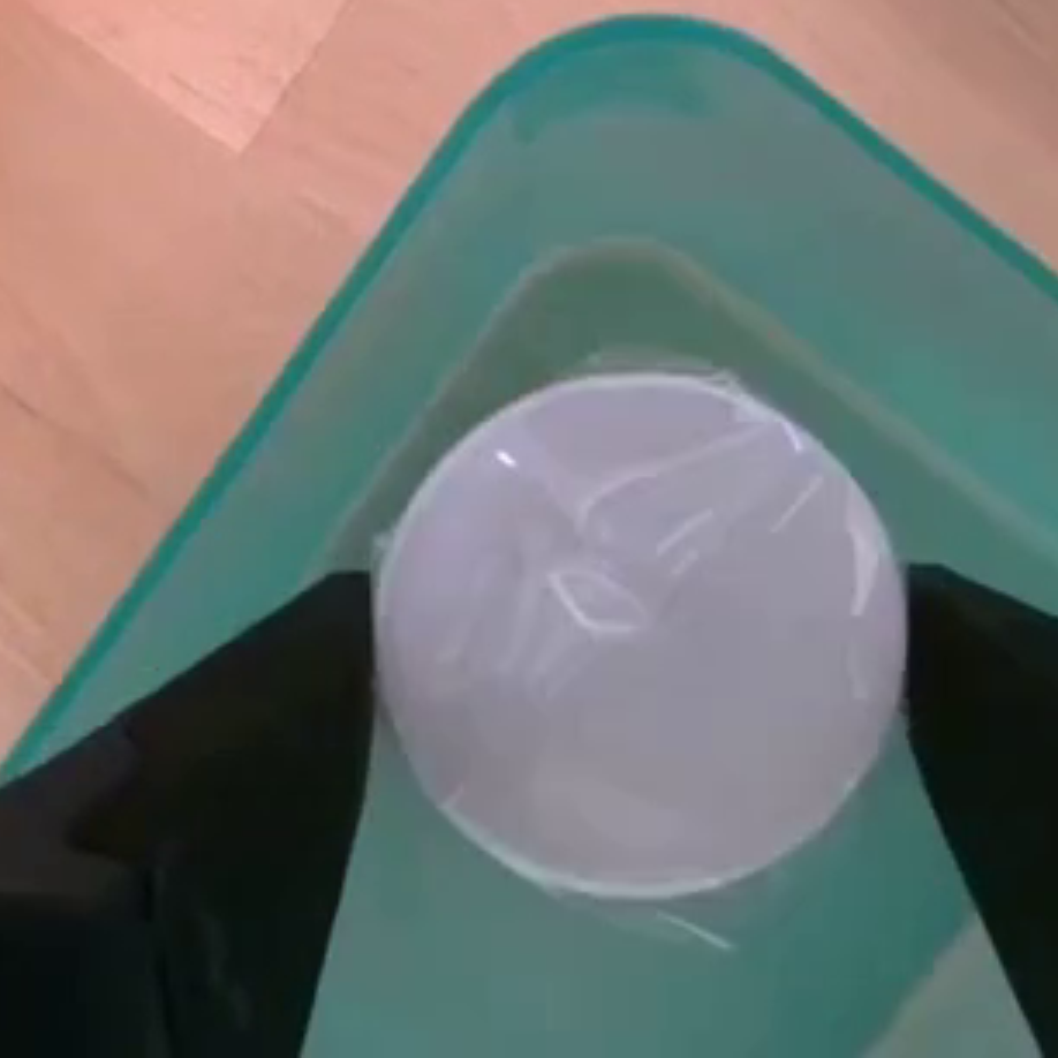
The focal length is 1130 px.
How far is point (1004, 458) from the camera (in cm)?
16.6
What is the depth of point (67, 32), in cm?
16.4
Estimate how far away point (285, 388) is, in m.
0.16
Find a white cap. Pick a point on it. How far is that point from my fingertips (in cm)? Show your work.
Where the fingertips would meet: pixel (652, 624), depth ≈ 10.9 cm
White cap: pixel (641, 603), depth ≈ 8.7 cm
Forward = object depth - fingertip depth = 8.7 - 10.9 = -2.2 cm
Right of the fingertips ≈ -0.3 cm
Down from the fingertips ≈ -0.5 cm
Total distance = √(forward² + right² + down²) = √((-2.2)² + (-0.3)² + (-0.5)²) = 2.3 cm
